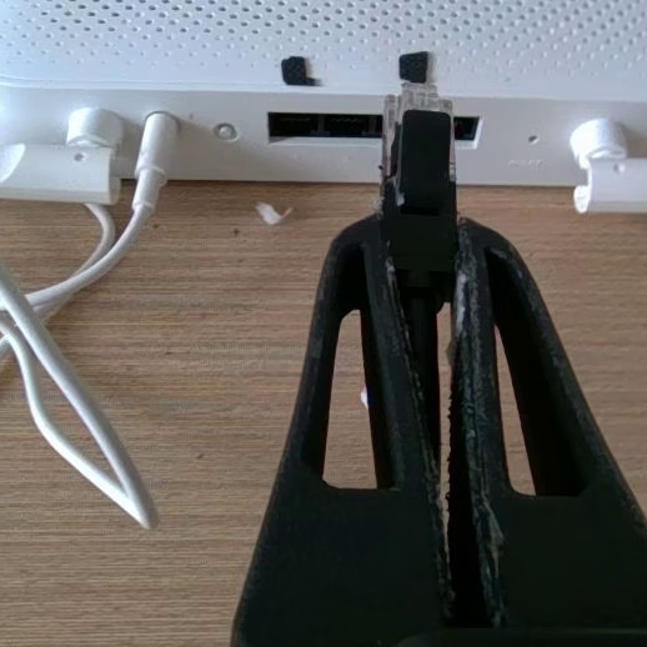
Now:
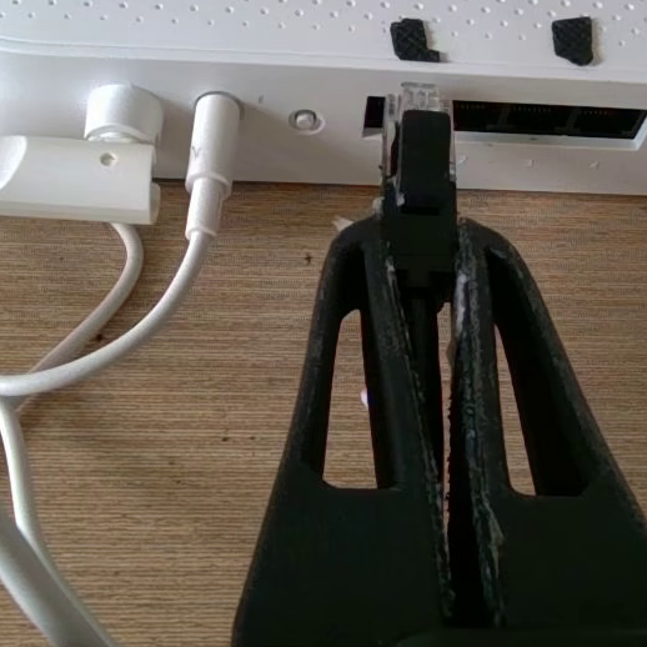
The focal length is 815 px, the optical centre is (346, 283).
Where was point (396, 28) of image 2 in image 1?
[285, 63]
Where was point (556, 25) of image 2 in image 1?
[402, 58]
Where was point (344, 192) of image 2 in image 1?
[265, 186]
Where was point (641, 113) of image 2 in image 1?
[474, 119]
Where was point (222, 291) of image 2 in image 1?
[171, 256]
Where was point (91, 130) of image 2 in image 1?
[71, 139]
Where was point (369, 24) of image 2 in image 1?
[266, 61]
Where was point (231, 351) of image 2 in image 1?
[175, 296]
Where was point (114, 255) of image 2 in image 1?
[93, 232]
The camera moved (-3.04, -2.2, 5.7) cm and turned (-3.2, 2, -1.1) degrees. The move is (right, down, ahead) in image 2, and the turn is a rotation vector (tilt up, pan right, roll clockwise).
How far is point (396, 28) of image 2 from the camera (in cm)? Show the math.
In image 1: (285, 63)
Lens distortion: small
Corrected for the turn = (285, 63) rotated by (3.2, -2, 1.1) degrees = (260, 11)
Parallax in x = 260 - 396 = -136 px
Pixels from centre = 260 - 346 = -86 px
Depth = (focal length · move right - pixels from centre · move ahead) / parallax = (815 · (-3.04) - (-86) · 5.7) / (-136) = (-2477.6 - (-490.2)) / (-136) = -1987.4 / (-136) = 14.6 cm
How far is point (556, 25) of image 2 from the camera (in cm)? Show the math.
In image 1: (402, 58)
Lens distortion: small
Corrected for the turn = (402, 58) rotated by (3.2, -2, 1.1) degrees = (379, 10)
Parallax in x = 379 - 556 = -177 px
Pixels from centre = 379 - 346 = 33 px
Depth = (focal length · move right - pixels from centre · move ahead) / parallax = (815 · (-3.04) - 33 · 5.7) / (-177) = (-2477.6 - 188.1) / (-177) = -2665.7 / (-177) = 15.1 cm
